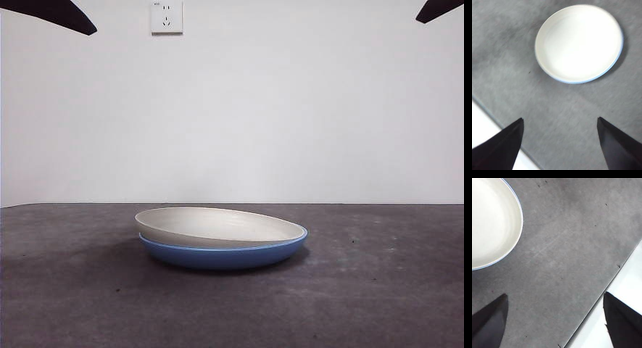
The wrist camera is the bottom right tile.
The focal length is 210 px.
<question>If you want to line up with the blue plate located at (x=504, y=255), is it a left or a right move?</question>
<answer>Left.</answer>
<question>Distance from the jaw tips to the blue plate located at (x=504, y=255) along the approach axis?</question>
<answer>Roughly 0.175 m.</answer>
